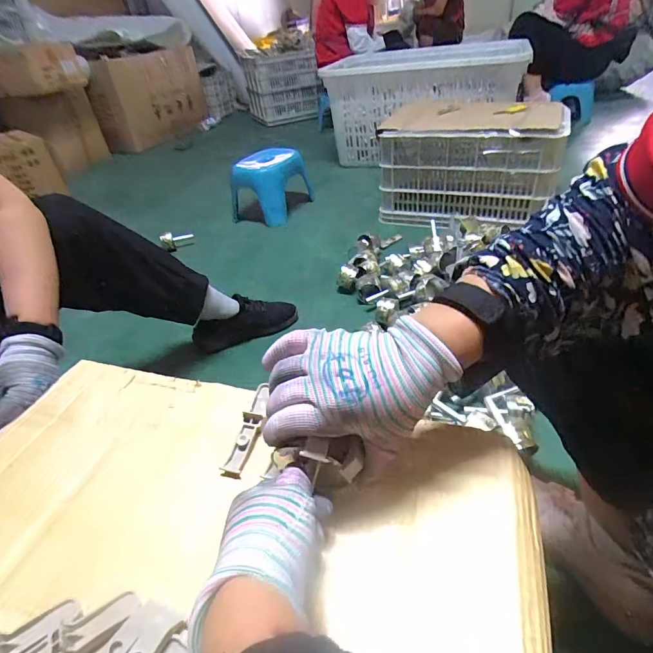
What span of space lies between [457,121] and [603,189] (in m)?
1.094

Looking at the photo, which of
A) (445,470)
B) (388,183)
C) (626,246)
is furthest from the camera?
(388,183)

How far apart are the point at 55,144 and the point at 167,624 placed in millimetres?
2459

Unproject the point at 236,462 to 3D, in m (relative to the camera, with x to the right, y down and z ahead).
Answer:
(-0.080, 0.121, 0.360)

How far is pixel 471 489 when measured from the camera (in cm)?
32.2

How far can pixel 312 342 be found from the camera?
303 mm

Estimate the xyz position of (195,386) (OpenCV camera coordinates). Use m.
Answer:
(-0.143, 0.066, 0.442)

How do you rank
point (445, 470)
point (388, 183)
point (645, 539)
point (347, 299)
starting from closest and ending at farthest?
point (445, 470)
point (645, 539)
point (347, 299)
point (388, 183)

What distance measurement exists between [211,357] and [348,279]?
38.9 cm

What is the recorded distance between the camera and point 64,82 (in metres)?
1.808

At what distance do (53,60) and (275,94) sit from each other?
1162 mm

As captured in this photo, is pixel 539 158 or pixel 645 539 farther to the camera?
pixel 539 158

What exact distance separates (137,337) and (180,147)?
199.4cm

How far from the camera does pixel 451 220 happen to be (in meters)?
1.254

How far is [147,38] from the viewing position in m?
2.193

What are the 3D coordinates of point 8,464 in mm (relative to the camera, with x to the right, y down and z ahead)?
(-307, 133, 391)

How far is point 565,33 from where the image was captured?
1.856 metres

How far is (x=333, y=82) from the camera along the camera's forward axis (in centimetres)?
160.7

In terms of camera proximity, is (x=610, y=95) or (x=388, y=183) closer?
(x=388, y=183)

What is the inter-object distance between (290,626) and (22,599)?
0.790 feet

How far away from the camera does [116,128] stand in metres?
2.198

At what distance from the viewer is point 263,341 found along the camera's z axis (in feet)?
3.138

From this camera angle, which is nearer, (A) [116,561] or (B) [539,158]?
(A) [116,561]
